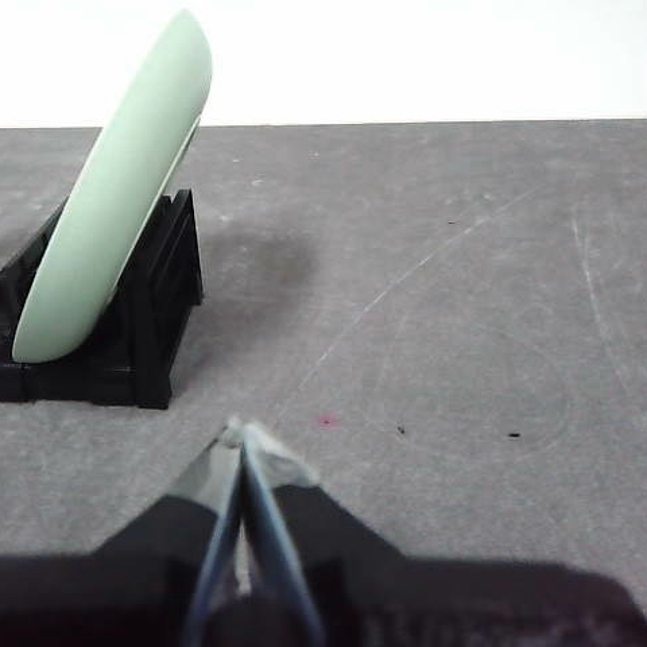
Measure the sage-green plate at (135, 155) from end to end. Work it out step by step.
Actual size ≈ 17.2 cm
Opposite edges: (32, 361), (199, 27)
Size in pixels = √((199 - 32)² + (361 - 27)²) = 373 px
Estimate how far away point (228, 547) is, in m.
0.11
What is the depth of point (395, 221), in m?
0.49
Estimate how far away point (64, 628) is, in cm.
5.3
